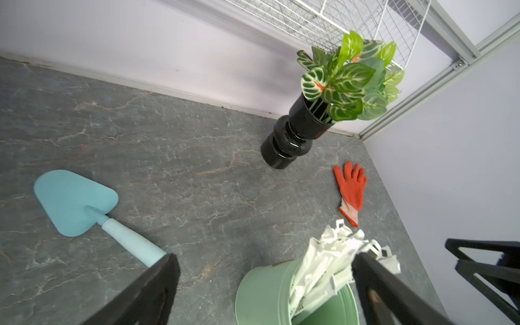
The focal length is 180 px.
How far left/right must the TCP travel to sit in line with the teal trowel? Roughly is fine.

Left 27 centimetres

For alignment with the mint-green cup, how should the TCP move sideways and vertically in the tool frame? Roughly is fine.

Right 0 centimetres and down 17 centimetres

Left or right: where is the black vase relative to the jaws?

Right

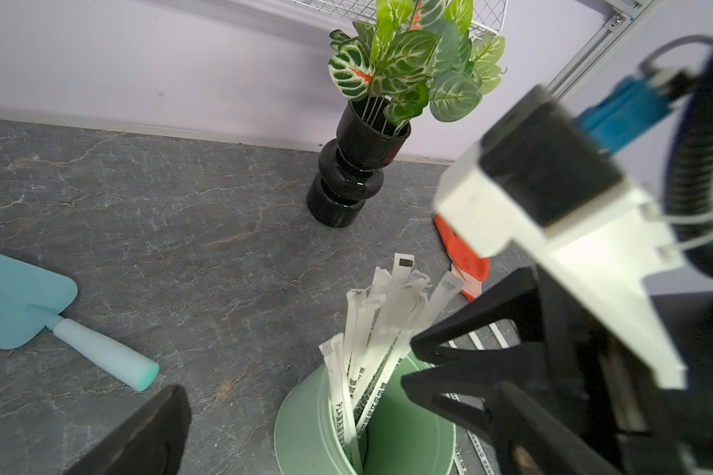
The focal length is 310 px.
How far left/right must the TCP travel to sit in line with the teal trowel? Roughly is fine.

Left 31 centimetres

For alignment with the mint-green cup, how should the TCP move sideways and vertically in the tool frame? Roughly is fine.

Right 6 centimetres and down 17 centimetres

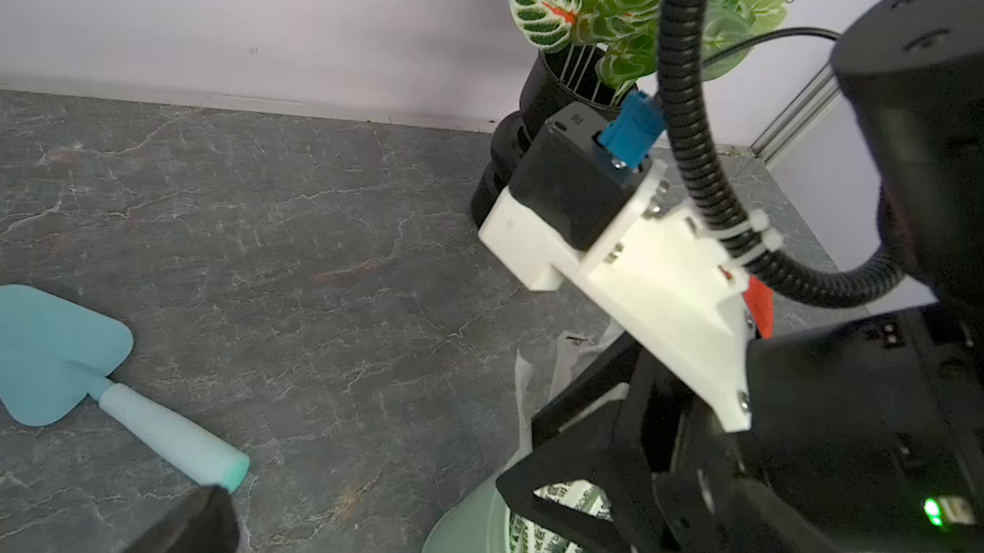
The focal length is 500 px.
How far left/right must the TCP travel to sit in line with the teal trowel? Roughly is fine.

Left 27 centimetres

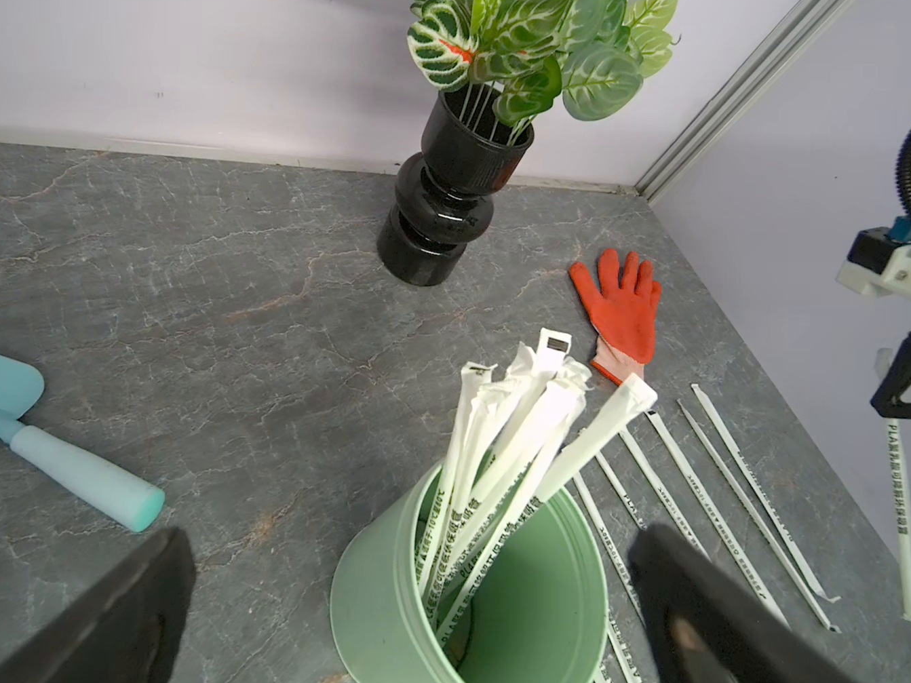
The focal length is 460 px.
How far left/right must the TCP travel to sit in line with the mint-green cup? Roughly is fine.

Right 7 centimetres

